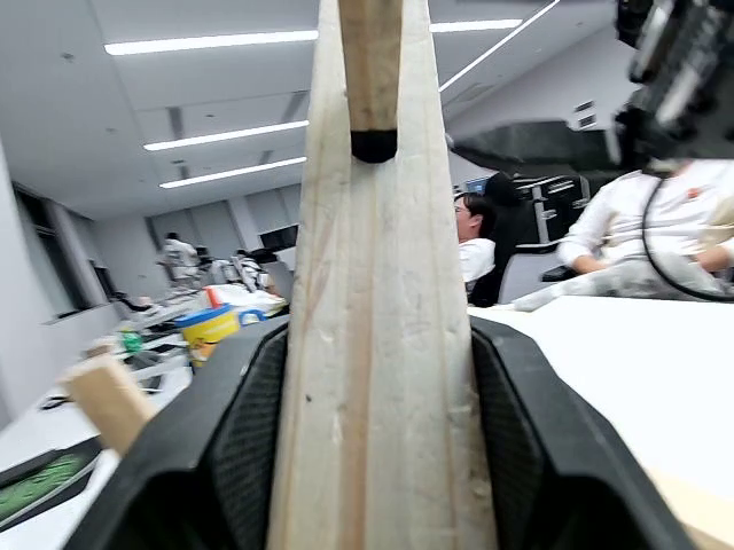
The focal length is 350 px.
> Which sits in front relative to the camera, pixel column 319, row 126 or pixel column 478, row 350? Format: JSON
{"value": "pixel column 478, row 350"}
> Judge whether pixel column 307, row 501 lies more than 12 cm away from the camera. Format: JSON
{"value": false}
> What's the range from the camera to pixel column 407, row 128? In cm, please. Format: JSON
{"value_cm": 10.4}
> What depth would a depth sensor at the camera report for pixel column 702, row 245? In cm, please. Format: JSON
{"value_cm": 108.2}
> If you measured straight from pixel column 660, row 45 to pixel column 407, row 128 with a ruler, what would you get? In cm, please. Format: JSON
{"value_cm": 10.6}
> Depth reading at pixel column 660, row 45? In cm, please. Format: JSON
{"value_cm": 12.6}
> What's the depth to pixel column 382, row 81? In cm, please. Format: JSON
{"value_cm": 8.3}
